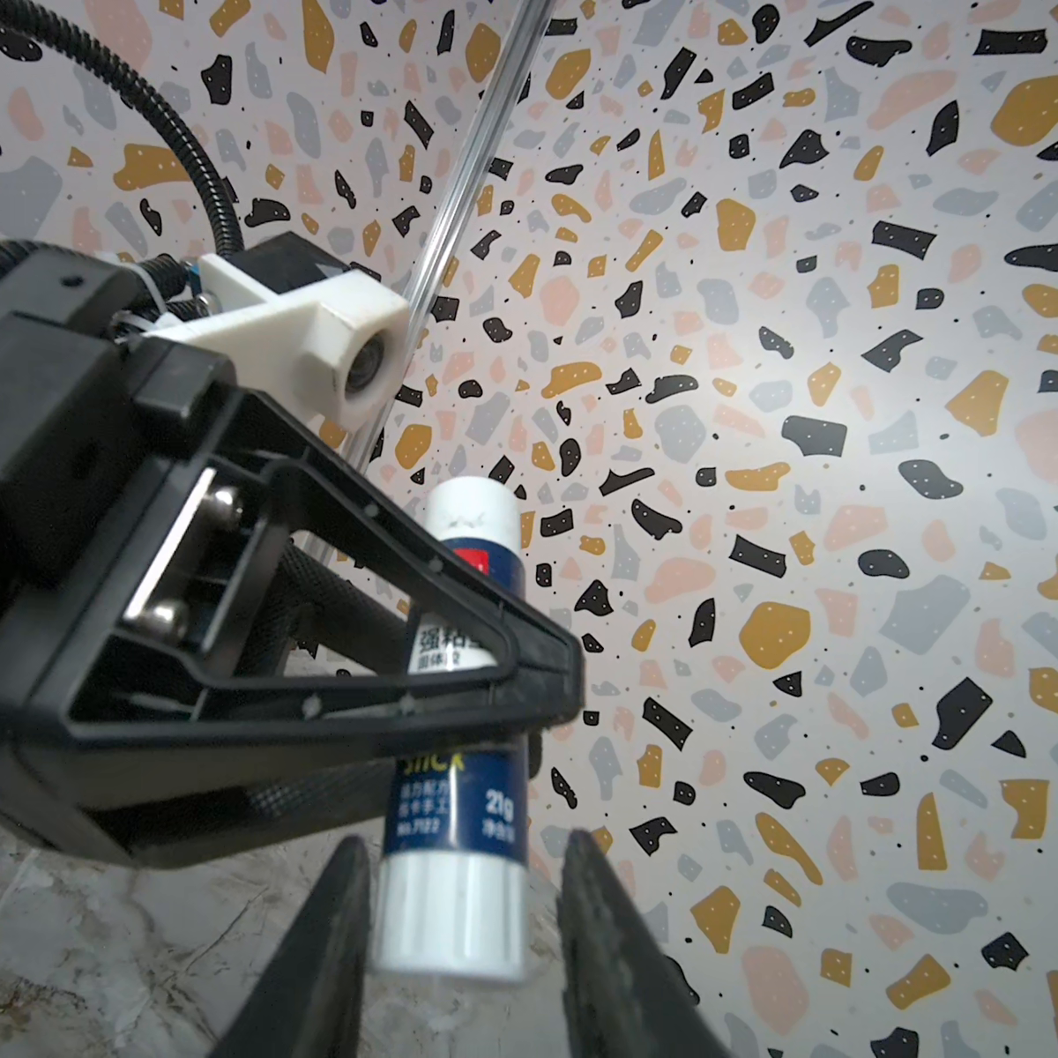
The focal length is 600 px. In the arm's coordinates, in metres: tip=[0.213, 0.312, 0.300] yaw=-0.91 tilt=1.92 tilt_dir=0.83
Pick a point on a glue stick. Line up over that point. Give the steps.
Glue stick: pixel (453, 872)
Spot straight below the gripper: (459, 862)
Error right in the picture ≈ -0.001 m
Error up in the picture ≈ -0.003 m
Picture right, in the arm's axes = (cos(yaw), sin(yaw)) = (cos(-0.91), sin(-0.91)) = (0.614, -0.790)
Picture up, in the arm's axes = (-sin(yaw), cos(yaw)) = (0.790, 0.614)
Move = error right × picture right + error up × picture up = -0.001 × (0.614, -0.790) + (-0.003) × (0.790, 0.614) = (-0.003, -0.001) m
Target = tip + move = (0.213, 0.312) + (-0.003, -0.001) = (0.210, 0.311) m
Length of the move = √((-0.003)² + (-0.001)²) = 0.003 m
Already lined up (within 0.02 m)? 0.003 < 0.02, so yes
